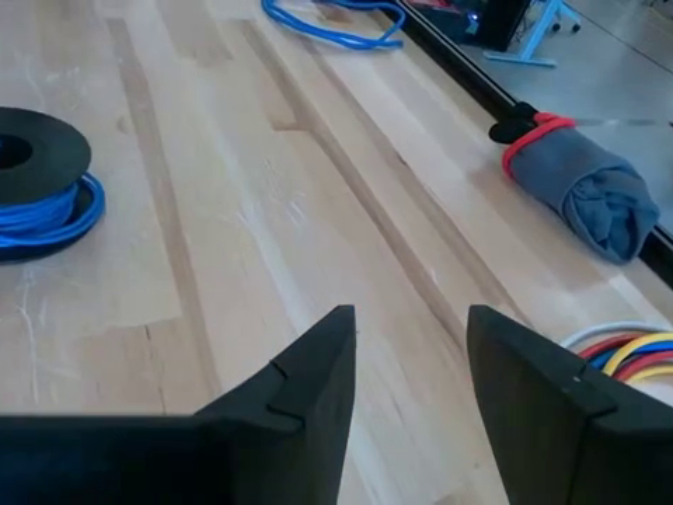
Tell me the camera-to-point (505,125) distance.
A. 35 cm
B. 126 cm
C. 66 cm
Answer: A
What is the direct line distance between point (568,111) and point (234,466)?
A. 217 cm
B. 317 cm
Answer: B
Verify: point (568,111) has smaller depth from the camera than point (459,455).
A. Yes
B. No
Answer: B
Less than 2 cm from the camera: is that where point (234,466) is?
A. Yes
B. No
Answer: B
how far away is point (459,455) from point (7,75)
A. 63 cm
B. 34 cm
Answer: B
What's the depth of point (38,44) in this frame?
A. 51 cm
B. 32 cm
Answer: B
